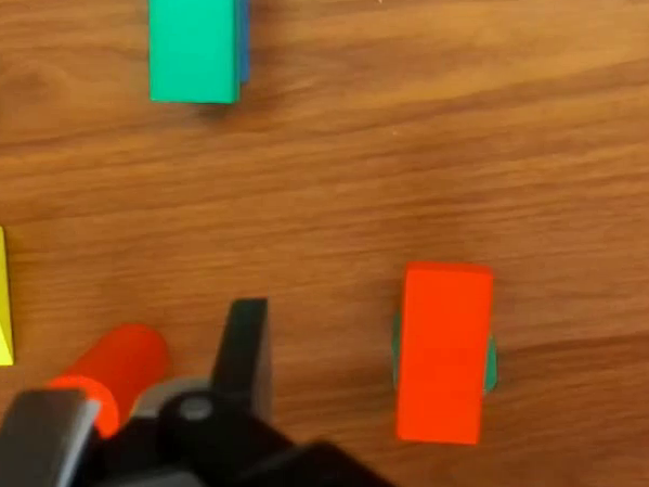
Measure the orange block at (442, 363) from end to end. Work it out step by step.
Actual size ≈ 6.2 cm
Edges: (438, 442), (449, 263)
Size in pixels = sqrt((449 - 438)^2 + (442 - 263)^2) = 179 px
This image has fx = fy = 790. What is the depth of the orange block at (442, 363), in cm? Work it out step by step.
Depth = focal length * actual size / size in pixels = 790 * 6.2 / 179 = 27.4 cm
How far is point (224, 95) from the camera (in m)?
0.272
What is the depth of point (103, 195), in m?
0.325
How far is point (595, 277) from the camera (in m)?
0.316
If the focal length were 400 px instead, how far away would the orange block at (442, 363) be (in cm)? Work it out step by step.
Depth = focal length * actual size / size in pixels = 400 * 6.2 / 179 = 13.9 cm
